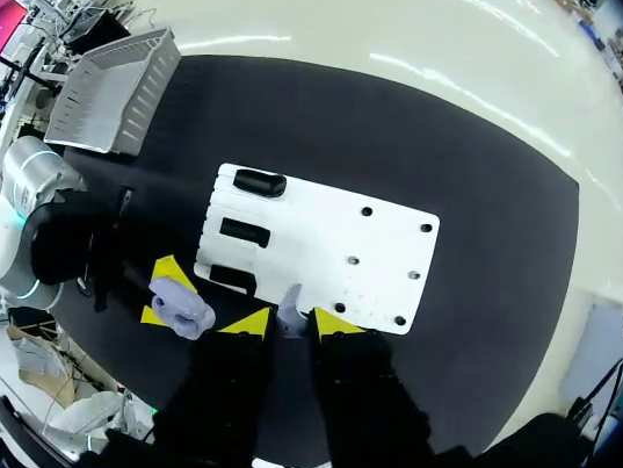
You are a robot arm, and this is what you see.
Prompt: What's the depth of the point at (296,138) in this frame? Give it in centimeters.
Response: Approximately 30.3 centimeters.

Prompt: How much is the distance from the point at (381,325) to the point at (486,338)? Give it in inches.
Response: Approximately 7.3 inches.

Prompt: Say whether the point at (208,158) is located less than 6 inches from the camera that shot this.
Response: No.

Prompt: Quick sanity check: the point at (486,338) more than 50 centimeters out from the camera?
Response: No.

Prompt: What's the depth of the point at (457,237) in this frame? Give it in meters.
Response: Approximately 0.286 meters.

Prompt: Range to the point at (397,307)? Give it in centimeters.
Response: Approximately 28.6 centimeters.

